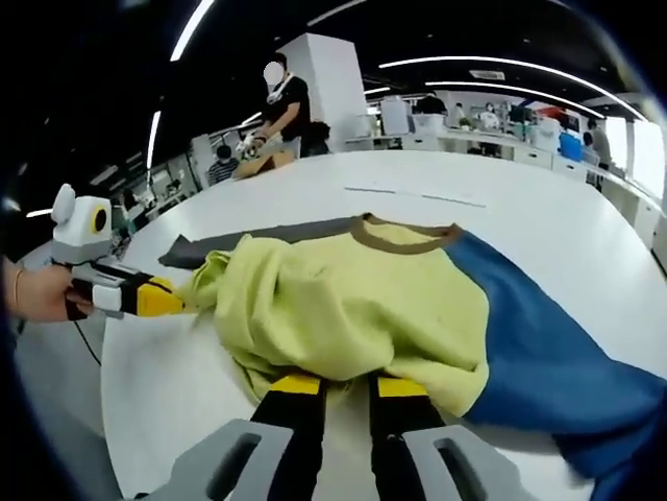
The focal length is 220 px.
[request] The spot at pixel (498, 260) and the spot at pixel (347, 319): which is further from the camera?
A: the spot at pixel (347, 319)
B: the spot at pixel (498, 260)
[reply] B
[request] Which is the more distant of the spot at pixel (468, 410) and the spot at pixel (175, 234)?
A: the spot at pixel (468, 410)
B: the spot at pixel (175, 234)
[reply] B
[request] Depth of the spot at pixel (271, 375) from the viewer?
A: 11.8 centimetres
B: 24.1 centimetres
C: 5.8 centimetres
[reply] A
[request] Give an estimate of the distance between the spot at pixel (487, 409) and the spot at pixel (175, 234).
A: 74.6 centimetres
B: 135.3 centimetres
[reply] A
